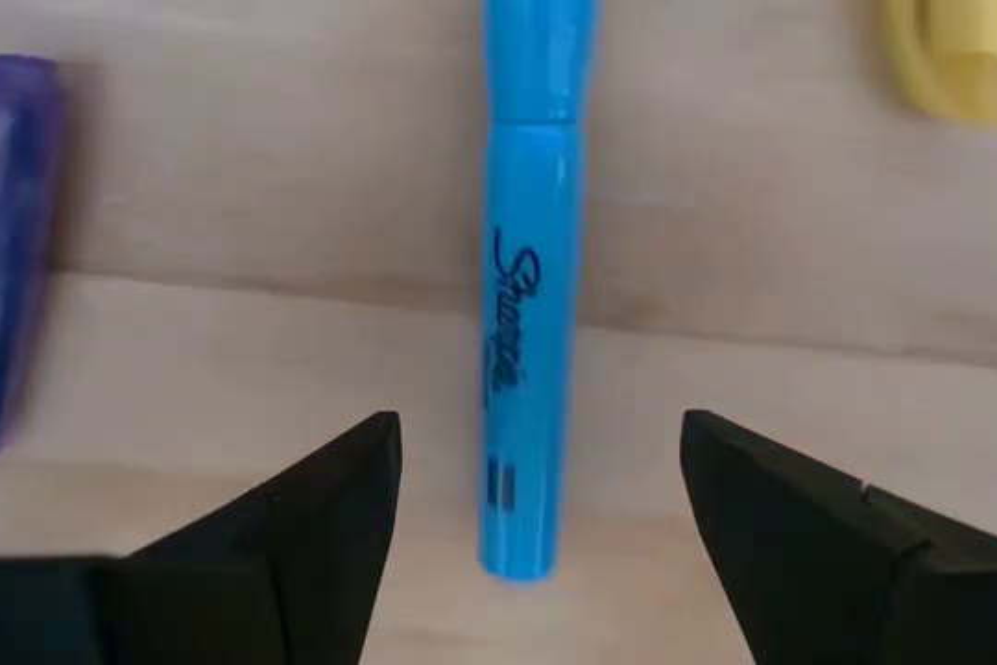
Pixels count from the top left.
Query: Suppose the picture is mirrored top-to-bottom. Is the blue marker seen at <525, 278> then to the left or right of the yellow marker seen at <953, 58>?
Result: left
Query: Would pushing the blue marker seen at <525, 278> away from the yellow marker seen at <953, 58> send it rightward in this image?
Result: no
